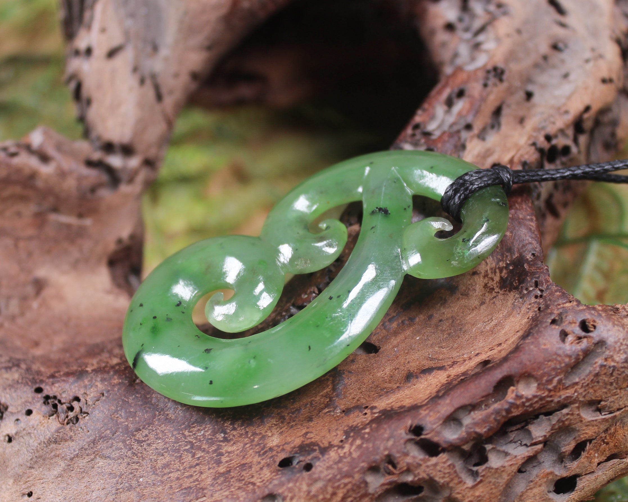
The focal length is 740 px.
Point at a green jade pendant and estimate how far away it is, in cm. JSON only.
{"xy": [301, 251], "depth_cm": 9.4}
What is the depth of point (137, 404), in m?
0.094
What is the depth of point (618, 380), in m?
0.083
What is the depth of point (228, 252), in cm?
9.4
